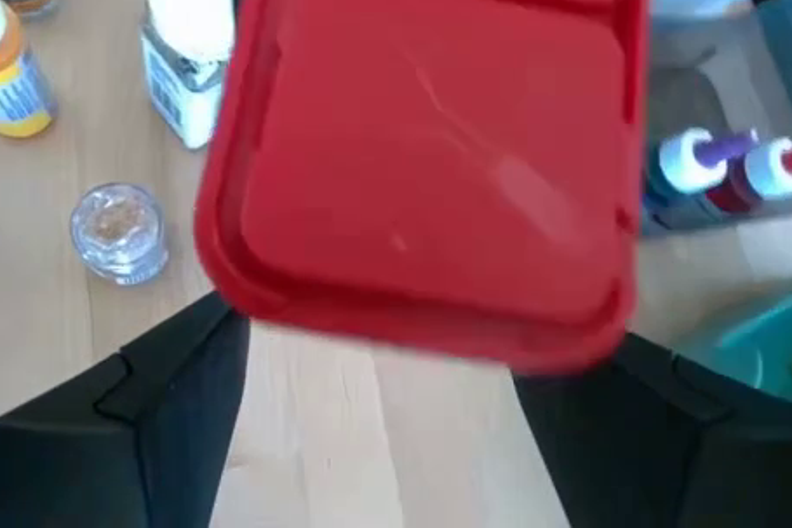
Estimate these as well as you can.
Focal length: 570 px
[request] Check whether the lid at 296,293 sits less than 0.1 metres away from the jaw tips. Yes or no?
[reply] Yes
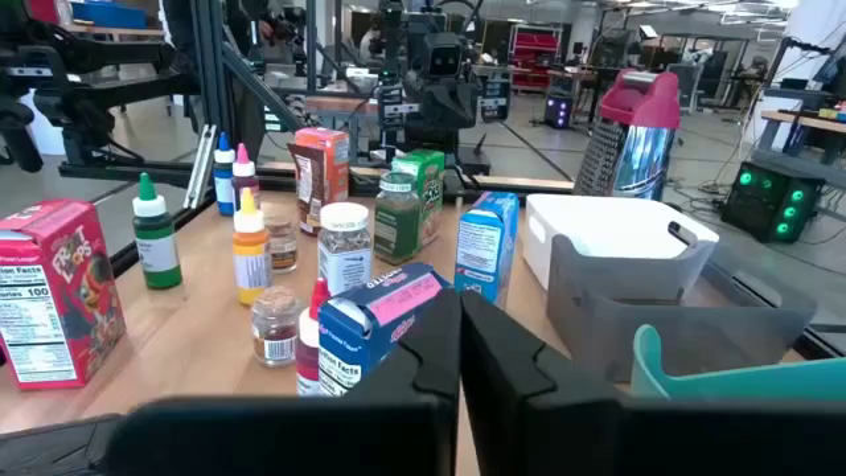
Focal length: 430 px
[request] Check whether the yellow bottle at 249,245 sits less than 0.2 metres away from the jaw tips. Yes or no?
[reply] No
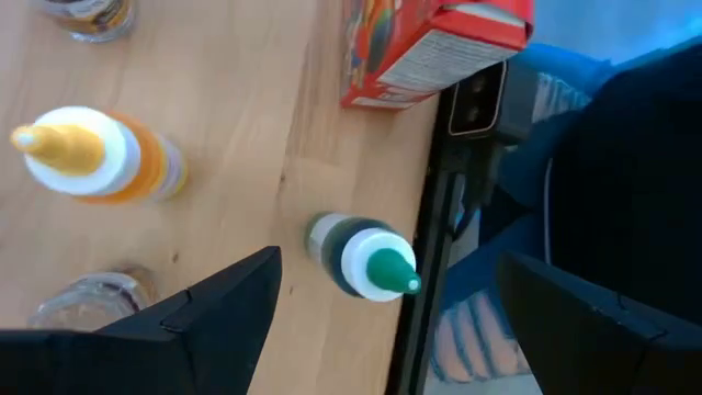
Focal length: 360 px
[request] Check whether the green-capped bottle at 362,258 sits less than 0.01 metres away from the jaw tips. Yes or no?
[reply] No
